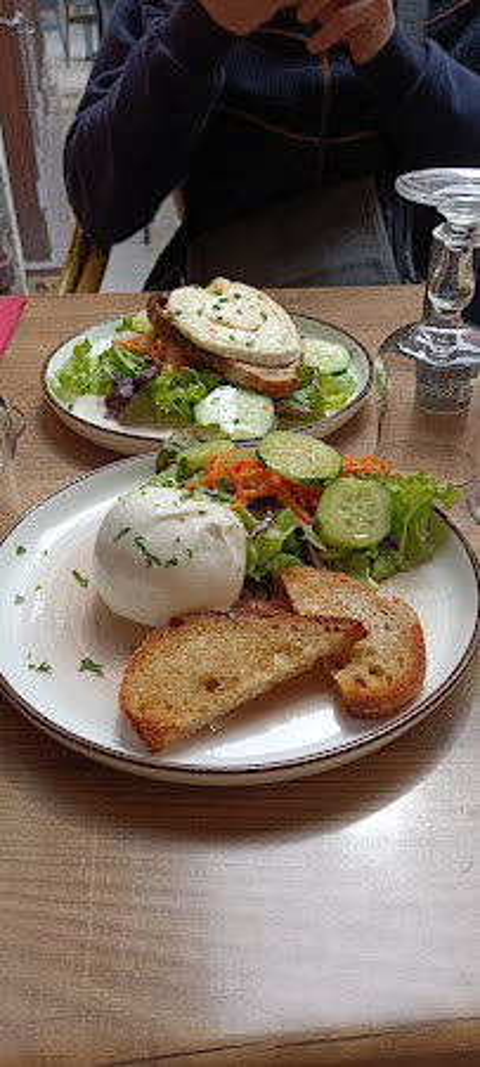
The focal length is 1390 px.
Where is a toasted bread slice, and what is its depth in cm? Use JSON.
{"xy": [221, 665], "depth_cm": 74.8}
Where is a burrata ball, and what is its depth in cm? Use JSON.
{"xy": [169, 554], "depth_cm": 78.0}
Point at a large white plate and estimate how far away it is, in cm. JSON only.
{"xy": [164, 429], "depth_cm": 104.1}
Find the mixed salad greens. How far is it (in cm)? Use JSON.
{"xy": [313, 502], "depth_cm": 87.0}
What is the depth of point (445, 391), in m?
0.97
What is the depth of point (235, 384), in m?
1.06
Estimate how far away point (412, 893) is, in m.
0.68
